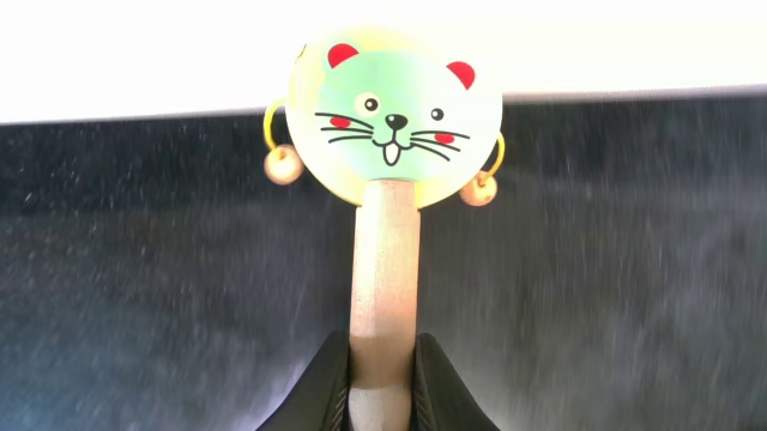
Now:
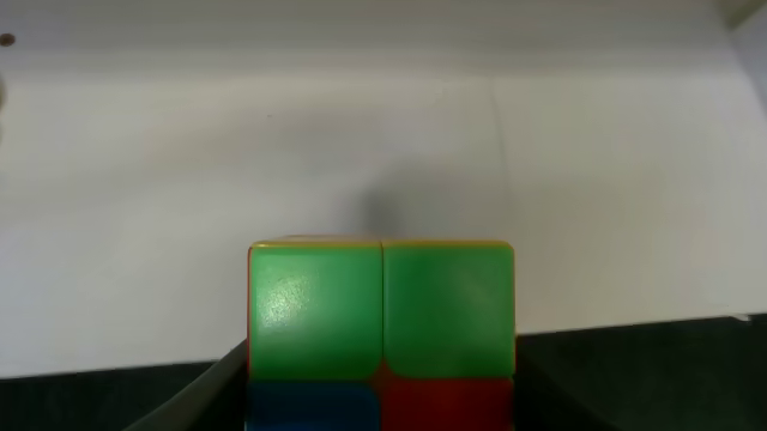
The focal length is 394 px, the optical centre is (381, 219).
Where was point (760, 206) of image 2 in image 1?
out of view
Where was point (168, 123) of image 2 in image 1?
out of view
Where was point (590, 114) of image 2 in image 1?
out of view
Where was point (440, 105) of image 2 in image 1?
out of view
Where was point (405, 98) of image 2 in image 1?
out of view
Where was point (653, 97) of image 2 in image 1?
out of view
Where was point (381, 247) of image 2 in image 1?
moved
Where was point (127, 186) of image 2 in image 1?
out of view
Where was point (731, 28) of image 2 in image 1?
out of view
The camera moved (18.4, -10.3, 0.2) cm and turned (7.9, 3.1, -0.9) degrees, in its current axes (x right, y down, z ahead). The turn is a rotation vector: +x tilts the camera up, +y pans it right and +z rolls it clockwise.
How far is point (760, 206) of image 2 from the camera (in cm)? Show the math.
Match in image 1: out of view, so can't triangulate
Depth ≈ 24.5 cm
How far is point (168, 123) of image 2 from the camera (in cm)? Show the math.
Match in image 1: out of view, so can't triangulate
Depth ≈ 21.8 cm
